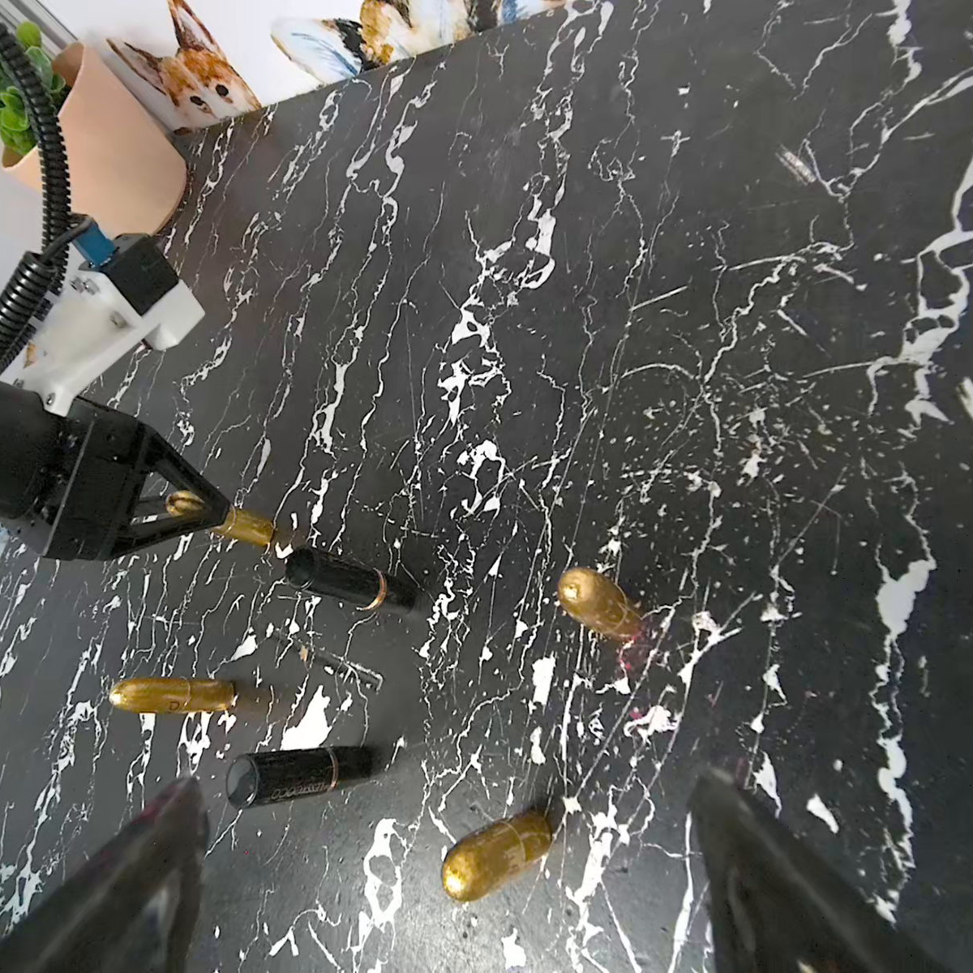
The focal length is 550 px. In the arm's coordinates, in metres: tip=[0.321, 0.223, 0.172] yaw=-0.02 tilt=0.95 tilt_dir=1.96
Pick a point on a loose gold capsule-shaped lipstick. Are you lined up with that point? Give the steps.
Loose gold capsule-shaped lipstick: at (498, 854)
Going straight down, the gripper lands at: (646, 760)
Offset right in the picture ≈ -0.043 m
Offset up in the picture ≈ -0.028 m
Picture right, in the arm's axes = (cos(yaw), sin(yaw)) = (cos(-0.02), sin(-0.02)) = (1.000, -0.020)
Picture up, in the arm's axes = (-sin(yaw), cos(yaw)) = (0.020, 1.000)
Move = offset right × picture right + offset up × picture up = -0.043 × (1.000, -0.020) + (-0.028) × (0.020, 1.000) = (-0.044, -0.027) m
Target = tip + move = (0.321, 0.223) + (-0.044, -0.027) = (0.277, 0.196) m
Length of the move = √((-0.044)² + (-0.027)²) = 0.052 m
Lined up (within 0.02 m)? 0.052 ≥ 0.02, so no
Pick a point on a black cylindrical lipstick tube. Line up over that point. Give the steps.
Black cylindrical lipstick tube: at (302, 775)
Going straight down, the gripper lands at: (646, 760)
Offset right in the picture ≈ -0.138 m
Offset up in the picture ≈ -0.008 m
Picture right, in the arm's axes = (cos(yaw), sin(yaw)) = (cos(-0.02), sin(-0.02)) = (1.000, -0.020)
Picture up, in the arm's axes = (-sin(yaw), cos(yaw)) = (0.020, 1.000)
Move = offset right × picture right + offset up × picture up = -0.138 × (1.000, -0.020) + (-0.008) × (0.020, 1.000) = (-0.138, -0.005) m
Target = tip + move = (0.321, 0.223) + (-0.138, -0.005) = (0.183, 0.218) m
Length of the move = √((-0.138)² + (-0.005)²) = 0.138 m
Lined up already (within 0.02 m)? 0.138 ≥ 0.02, so no
